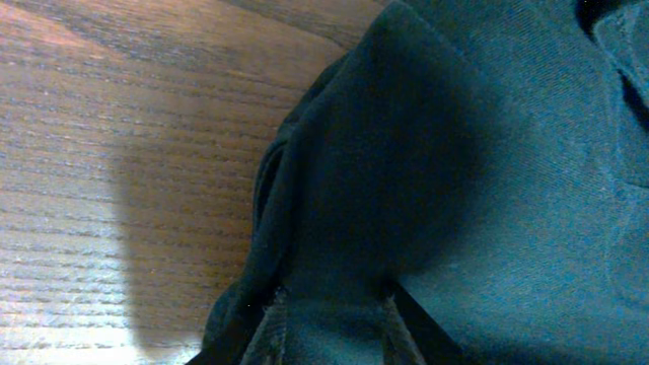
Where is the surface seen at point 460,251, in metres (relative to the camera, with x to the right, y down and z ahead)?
(0.044, 0.022, 0.108)

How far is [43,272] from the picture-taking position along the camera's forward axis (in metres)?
0.083

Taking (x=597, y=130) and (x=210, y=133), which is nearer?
(x=210, y=133)

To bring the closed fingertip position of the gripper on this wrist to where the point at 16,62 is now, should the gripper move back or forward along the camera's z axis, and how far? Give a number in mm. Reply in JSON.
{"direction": "back", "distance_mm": 19}

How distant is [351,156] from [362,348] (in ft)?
0.201

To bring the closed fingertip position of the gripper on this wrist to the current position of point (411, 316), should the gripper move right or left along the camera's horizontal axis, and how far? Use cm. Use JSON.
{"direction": "right", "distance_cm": 2.0}

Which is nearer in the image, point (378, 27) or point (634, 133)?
point (378, 27)

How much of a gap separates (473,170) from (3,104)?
0.416ft

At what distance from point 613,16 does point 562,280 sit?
0.311ft

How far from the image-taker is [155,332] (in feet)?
0.298

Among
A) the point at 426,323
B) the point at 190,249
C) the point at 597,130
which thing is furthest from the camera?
the point at 597,130

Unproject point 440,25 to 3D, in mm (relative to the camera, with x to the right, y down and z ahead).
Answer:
(34, -47, 98)

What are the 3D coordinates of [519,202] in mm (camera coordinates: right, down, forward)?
(66, 6, 112)

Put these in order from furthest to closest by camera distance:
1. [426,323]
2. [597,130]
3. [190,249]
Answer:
[597,130] → [190,249] → [426,323]

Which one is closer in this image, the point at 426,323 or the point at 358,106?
the point at 426,323

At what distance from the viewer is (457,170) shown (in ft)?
0.343

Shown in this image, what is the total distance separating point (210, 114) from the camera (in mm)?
87

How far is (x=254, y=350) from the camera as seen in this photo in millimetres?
64

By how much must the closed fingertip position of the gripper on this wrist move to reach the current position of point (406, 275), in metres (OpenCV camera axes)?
(0.026, -0.005, 0.009)

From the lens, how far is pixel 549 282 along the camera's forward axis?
12.0 cm

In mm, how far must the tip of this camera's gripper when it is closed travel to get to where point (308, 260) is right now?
12

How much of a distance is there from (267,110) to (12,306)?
0.081 m

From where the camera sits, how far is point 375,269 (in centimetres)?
10.1

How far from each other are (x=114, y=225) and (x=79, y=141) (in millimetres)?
23

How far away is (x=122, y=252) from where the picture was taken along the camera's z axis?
8.6 cm

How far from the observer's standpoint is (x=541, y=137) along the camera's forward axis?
111 mm

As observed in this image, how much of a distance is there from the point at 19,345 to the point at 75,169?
4.7 cm
